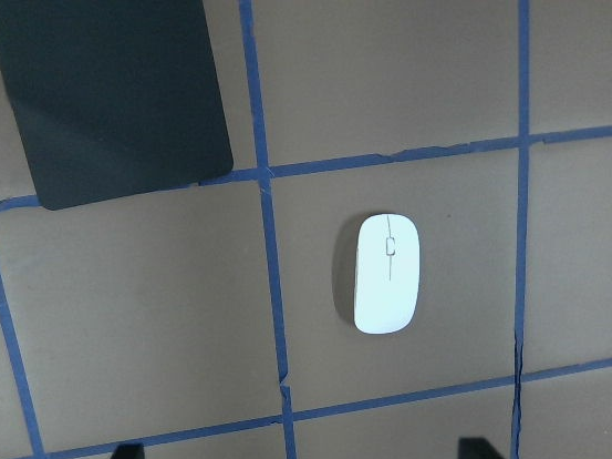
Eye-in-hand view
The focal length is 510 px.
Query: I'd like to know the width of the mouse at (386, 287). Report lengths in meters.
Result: 0.059 m
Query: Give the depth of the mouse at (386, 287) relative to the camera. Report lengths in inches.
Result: 18.2 in
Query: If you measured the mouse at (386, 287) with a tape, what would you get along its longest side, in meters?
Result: 0.111 m
